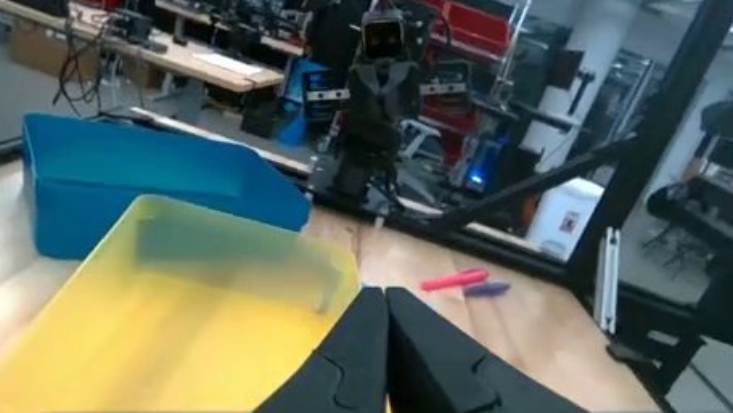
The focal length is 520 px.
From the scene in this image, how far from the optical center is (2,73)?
3677 mm

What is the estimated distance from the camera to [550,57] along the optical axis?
4.298 m

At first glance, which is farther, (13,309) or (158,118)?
(158,118)

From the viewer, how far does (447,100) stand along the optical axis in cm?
58.9

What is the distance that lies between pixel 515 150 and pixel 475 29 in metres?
1.091

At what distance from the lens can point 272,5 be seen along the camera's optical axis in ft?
15.618

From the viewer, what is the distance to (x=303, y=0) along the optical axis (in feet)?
15.755

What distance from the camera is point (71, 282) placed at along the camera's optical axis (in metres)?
0.285

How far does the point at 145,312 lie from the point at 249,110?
189.0cm

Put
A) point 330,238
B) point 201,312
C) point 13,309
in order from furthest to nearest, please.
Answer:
point 330,238, point 201,312, point 13,309

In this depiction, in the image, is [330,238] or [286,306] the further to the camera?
[330,238]

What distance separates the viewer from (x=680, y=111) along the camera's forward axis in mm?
710

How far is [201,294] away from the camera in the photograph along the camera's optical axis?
432 mm

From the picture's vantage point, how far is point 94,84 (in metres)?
2.806

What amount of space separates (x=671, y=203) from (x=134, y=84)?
2.892 meters

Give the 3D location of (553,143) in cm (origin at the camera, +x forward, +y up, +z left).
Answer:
(425.3, 49.7, -148.9)

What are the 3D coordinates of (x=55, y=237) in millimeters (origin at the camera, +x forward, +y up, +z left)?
(406, -25, 252)

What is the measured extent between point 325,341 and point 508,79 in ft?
14.920

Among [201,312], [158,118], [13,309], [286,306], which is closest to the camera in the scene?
[13,309]

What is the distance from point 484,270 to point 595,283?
0.178m

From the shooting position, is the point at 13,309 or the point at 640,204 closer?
the point at 13,309

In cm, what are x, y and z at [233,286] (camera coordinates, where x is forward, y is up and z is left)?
(45.8, -7.2, 11.9)

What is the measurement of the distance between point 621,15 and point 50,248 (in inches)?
201.83
